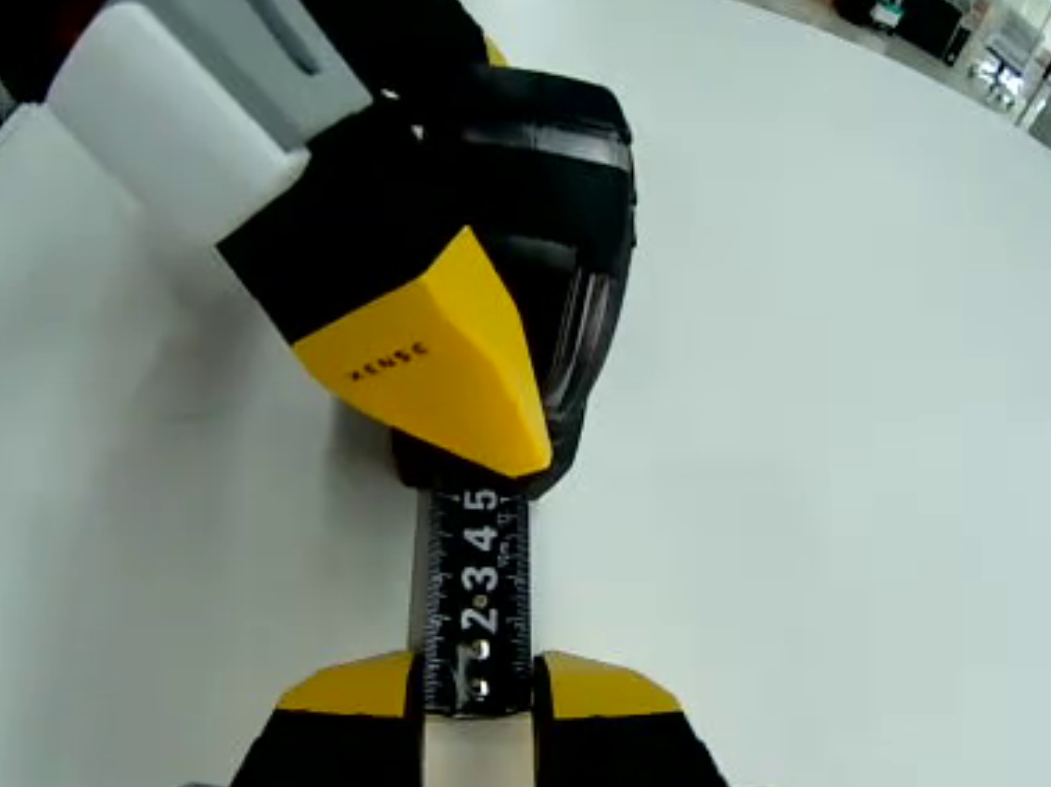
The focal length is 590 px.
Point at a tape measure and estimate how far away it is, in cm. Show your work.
Position in the image: (476, 588)
Edge pixels: (426, 602), (529, 602)
Size in pixels = 529 - 426 = 103 px
True size ≈ 2.2 cm
Distance = focal length * true size / size in pixels = 590 * 2.2 / 103 = 12.6 cm
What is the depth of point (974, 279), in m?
0.24
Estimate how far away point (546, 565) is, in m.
0.14
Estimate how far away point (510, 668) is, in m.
0.11
